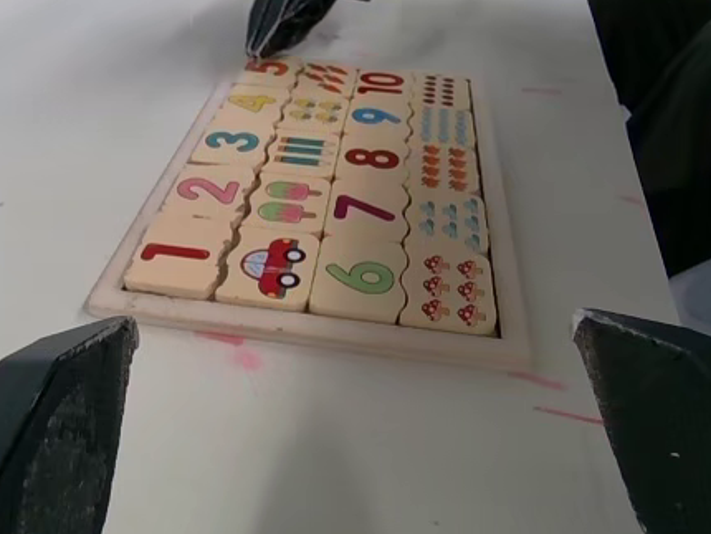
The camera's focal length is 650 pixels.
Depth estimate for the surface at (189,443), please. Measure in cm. 15.6 cm
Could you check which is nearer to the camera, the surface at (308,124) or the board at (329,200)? the board at (329,200)
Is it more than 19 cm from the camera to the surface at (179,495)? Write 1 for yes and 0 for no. 0
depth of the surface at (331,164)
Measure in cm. 26.1 cm
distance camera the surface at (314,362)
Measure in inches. 7.1 in
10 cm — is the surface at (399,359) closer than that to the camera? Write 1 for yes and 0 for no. 0
